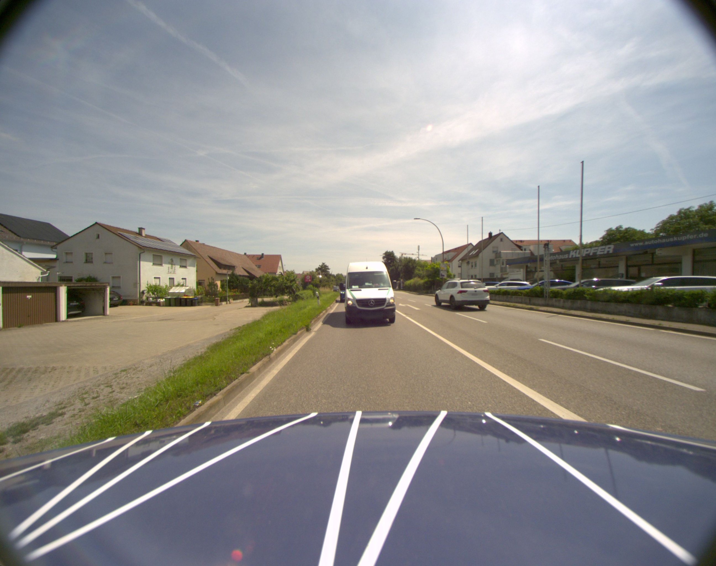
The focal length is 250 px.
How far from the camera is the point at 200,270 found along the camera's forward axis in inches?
1762

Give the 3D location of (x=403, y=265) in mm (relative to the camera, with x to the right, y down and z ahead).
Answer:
(12426, -5647, 69909)

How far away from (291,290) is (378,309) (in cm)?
2242

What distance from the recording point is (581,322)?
375 inches

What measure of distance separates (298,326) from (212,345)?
3.61m

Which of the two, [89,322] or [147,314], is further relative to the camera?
[147,314]

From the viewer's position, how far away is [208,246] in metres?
50.5

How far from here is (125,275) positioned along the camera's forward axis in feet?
93.2

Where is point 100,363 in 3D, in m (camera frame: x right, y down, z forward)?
(-7.42, 2.22, 7.20)

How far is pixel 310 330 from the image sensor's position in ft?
27.3

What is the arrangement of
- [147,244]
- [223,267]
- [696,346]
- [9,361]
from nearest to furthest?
[696,346] < [9,361] < [147,244] < [223,267]

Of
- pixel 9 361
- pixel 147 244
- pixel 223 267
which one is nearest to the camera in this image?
pixel 9 361

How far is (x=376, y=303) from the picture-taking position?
30.4ft

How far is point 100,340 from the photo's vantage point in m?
10.5

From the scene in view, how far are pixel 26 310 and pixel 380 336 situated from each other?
67.1 feet

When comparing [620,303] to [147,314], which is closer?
[620,303]

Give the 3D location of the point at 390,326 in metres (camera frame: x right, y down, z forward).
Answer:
(1.20, 1.58, 9.69)

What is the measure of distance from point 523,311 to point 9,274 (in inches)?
1331

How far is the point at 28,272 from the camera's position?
1879 cm

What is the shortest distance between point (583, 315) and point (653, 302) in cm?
226

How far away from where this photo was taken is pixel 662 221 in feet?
118

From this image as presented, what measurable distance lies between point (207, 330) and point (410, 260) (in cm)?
6162

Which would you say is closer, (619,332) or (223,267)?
(619,332)
